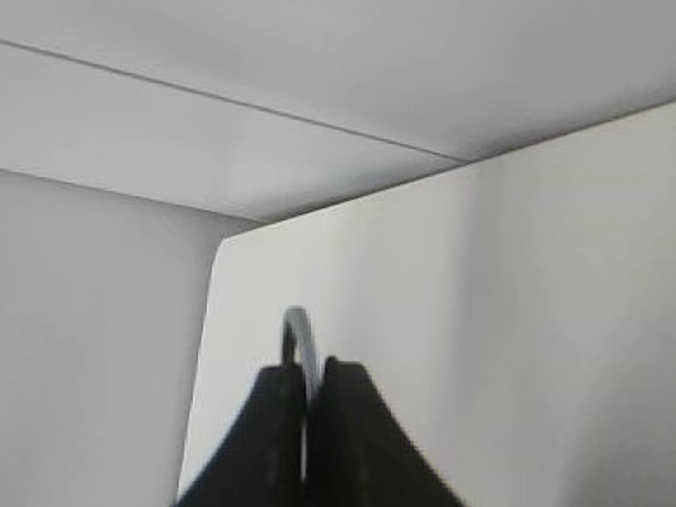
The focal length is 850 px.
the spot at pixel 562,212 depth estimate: 0.292 metres
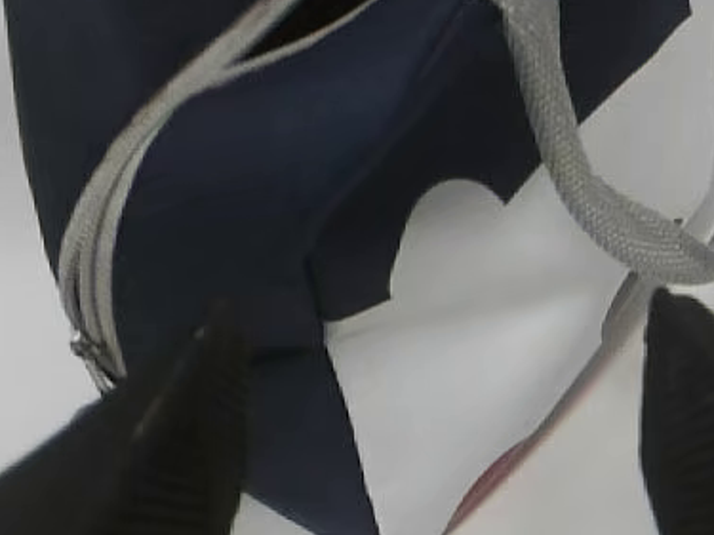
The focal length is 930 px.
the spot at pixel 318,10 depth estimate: 0.207 metres
